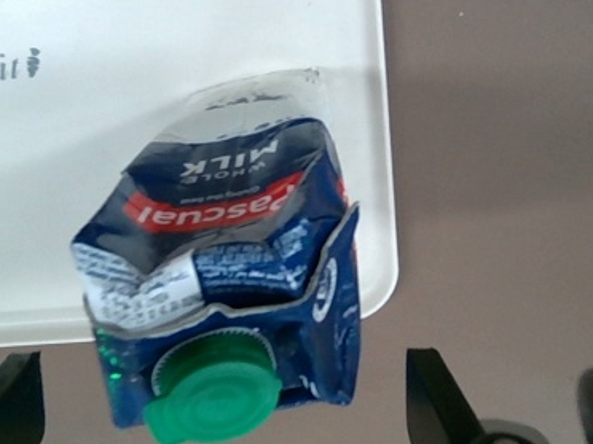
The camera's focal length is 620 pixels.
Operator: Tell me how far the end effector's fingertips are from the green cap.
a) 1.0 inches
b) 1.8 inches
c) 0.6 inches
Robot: c)
